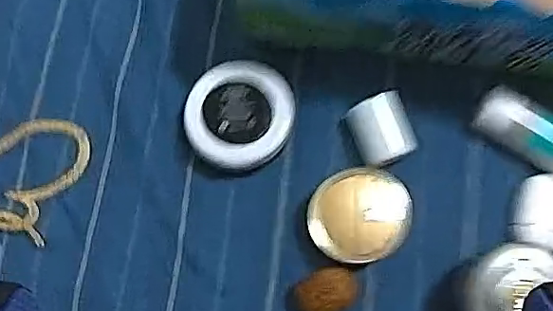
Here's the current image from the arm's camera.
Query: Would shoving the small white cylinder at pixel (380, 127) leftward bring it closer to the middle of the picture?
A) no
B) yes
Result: B) yes
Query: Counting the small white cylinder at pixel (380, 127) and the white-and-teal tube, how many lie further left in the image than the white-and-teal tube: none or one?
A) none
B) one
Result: B) one
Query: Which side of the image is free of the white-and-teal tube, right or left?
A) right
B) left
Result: B) left
